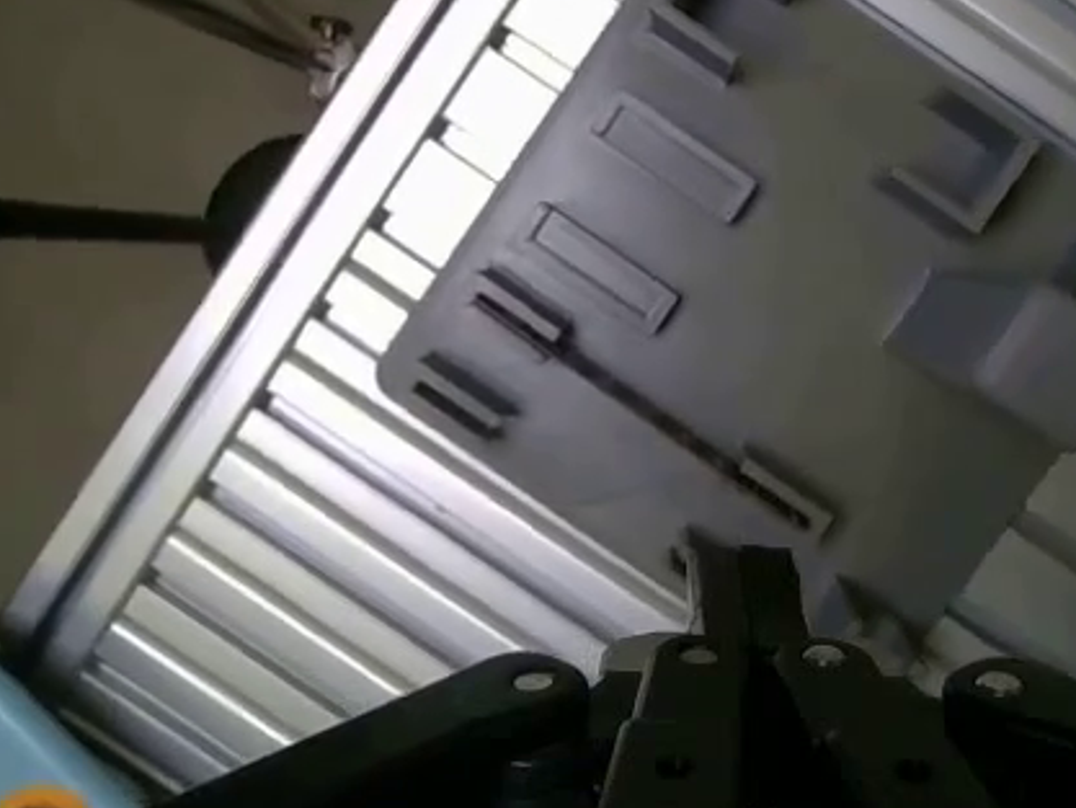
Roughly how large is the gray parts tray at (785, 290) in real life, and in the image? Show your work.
Physical span ~ 21.4 cm
Opposite edges: (534, 140), (1033, 485)
Span in the image = sqrt((1033 - 534)**2 + (485 - 140)**2) = 607 px
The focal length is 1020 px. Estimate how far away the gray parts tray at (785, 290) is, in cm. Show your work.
Distance = focal length * physical span / span in the image = 1020 * 21.4 / 607 = 36.0 cm
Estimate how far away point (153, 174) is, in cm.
115.0
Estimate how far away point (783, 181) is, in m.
0.356
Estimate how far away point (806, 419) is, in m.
0.360
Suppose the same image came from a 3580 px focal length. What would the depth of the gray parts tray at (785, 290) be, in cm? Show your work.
Distance = focal length * physical span / span in the image = 3580 * 21.4 / 607 = 126.2 cm
